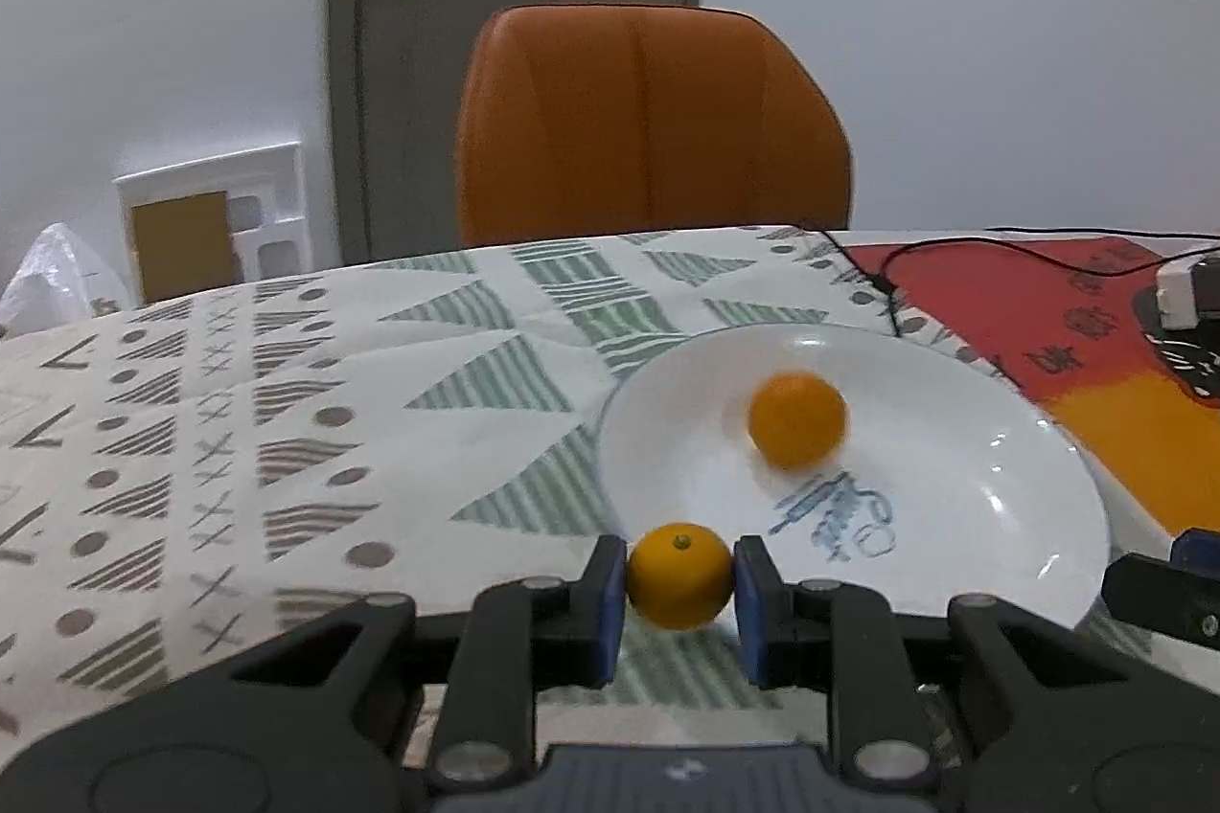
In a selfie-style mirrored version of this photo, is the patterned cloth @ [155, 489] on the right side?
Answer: yes
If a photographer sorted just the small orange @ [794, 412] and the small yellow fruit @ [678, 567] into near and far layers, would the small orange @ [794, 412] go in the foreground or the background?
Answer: the background
